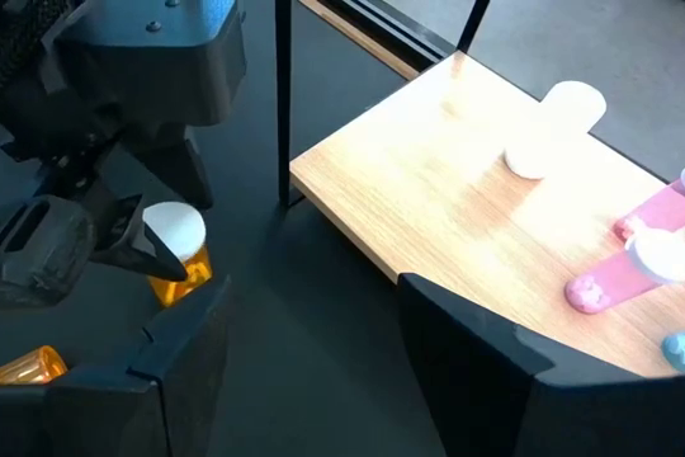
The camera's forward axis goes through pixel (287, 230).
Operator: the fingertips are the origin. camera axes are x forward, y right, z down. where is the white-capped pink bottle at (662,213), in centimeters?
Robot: 13.1, 21.1, -2.5
